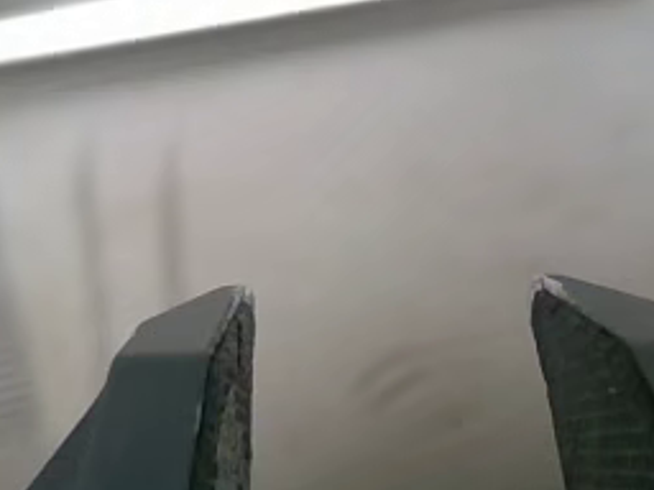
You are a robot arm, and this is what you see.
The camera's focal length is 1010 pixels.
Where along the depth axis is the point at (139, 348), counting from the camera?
81 mm
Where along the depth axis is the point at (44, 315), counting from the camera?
151 mm
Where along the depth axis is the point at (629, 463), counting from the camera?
78 mm
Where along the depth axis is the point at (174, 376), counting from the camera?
76 mm
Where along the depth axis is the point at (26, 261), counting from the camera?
155 mm
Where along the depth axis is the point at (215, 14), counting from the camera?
185 mm
